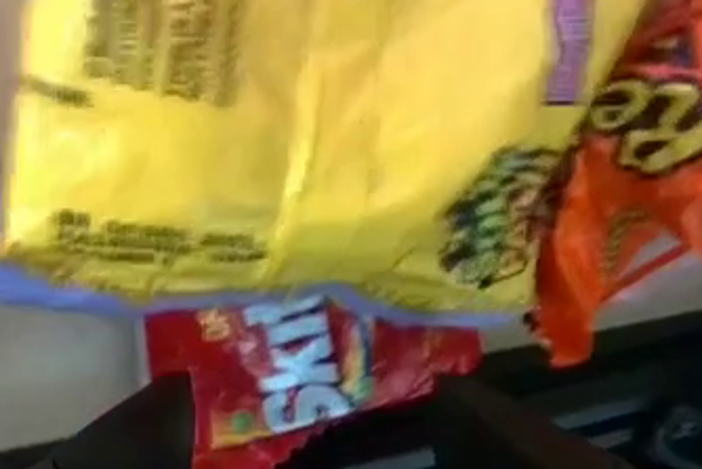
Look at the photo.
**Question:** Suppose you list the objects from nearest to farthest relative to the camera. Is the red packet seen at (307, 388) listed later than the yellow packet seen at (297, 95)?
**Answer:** Yes

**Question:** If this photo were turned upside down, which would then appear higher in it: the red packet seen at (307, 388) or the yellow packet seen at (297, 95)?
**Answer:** The red packet

